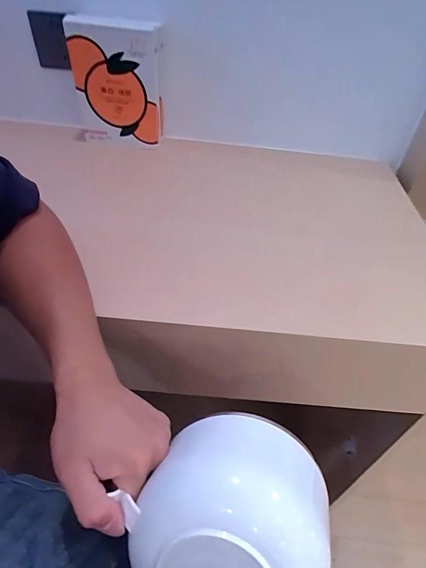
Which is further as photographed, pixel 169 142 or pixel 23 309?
pixel 169 142

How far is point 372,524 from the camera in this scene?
98.3 cm

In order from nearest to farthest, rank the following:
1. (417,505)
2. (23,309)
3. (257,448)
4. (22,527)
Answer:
(257,448), (22,527), (23,309), (417,505)

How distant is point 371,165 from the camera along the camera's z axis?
2.360 feet

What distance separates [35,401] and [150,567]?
0.913 m

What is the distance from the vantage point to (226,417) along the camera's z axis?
12.29 inches

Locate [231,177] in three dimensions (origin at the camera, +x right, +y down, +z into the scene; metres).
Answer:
(0.037, -0.201, 0.696)

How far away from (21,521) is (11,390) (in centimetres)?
81.3

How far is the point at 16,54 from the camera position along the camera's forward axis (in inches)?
26.50

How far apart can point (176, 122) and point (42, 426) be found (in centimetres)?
86.3

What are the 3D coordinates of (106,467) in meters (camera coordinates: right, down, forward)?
(-0.078, 0.134, 0.265)

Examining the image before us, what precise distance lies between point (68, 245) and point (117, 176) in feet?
1.224

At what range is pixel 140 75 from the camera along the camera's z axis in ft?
2.031

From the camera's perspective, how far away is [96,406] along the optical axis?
28.8 cm

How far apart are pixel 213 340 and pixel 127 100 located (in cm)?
46.4

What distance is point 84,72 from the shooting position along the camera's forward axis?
62.8 cm

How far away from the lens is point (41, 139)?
29.75 inches

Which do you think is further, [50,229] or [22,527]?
[50,229]

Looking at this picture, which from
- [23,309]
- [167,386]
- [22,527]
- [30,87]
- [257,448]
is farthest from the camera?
[30,87]

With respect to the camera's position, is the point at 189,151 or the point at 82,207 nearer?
the point at 189,151

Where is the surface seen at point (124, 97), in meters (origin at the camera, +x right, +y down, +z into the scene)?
(-0.152, -0.319, 0.642)

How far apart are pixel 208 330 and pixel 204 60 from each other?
43.0 cm

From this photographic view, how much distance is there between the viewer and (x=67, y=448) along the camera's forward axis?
0.892 ft
